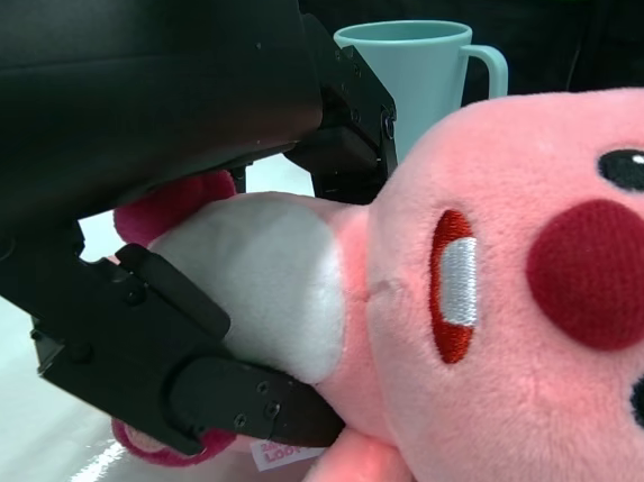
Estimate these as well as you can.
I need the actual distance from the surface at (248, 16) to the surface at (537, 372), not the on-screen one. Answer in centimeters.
Roughly 7 cm
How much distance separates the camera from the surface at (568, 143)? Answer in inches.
Roughly 3 in
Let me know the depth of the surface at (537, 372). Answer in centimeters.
Roughly 6 cm
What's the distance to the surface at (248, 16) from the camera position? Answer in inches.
Roughly 3 in
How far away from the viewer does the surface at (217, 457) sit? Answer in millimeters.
Roughly 146 mm
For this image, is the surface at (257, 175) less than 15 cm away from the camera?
No
